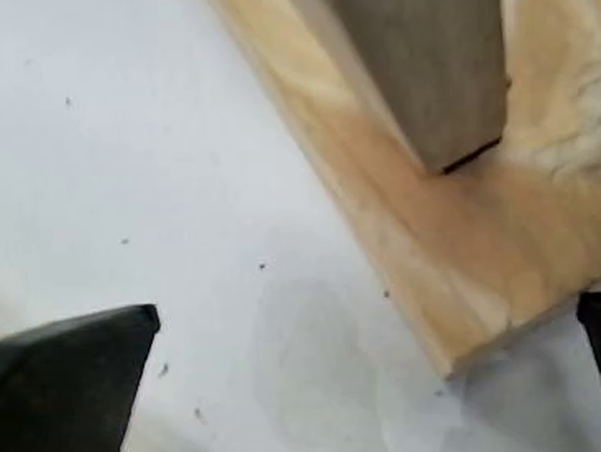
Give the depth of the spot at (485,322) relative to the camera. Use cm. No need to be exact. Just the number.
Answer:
10
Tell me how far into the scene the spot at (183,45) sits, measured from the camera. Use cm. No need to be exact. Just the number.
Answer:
17
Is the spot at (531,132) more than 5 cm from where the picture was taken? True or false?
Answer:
True.
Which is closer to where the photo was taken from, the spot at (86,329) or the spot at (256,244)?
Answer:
spot at (86,329)
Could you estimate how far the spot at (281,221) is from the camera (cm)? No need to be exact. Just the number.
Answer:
14
